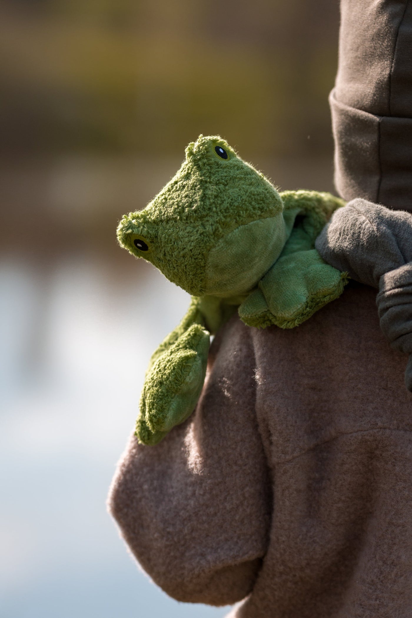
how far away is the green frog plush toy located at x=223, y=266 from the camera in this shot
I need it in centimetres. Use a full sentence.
The green frog plush toy located at x=223, y=266 lies at roughly 68.4 centimetres from the camera.
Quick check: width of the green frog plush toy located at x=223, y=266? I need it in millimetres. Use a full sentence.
The width of the green frog plush toy located at x=223, y=266 is 152 millimetres.
